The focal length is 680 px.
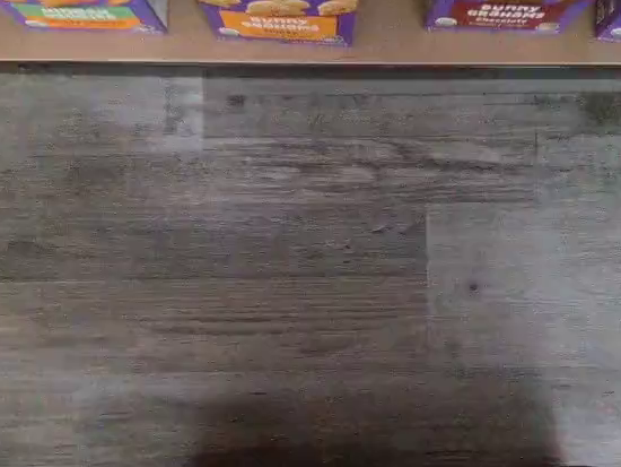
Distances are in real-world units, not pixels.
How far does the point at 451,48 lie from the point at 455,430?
409 mm

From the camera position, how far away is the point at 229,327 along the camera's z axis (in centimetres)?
75.4

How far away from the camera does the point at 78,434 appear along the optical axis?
0.749m

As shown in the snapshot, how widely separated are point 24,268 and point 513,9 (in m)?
0.572

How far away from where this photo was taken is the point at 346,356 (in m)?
0.750

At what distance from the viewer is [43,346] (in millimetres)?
755

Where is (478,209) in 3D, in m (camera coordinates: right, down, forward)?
(0.188, -0.027, 0.759)

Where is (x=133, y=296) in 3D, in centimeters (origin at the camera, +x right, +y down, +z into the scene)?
(-19.4, 7.0, 75.7)

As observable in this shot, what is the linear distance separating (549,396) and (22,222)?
2.007ft

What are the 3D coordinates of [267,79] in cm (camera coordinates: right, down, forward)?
(-4.9, -17.2, 77.1)

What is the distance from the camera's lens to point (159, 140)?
2.521 ft

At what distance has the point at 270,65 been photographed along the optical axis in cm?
71.2

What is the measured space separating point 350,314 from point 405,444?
15.4cm

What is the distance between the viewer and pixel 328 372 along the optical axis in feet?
2.459

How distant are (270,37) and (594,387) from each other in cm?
51.1

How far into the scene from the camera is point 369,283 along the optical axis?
755 mm

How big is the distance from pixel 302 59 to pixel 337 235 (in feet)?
0.633

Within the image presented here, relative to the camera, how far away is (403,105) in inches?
30.21
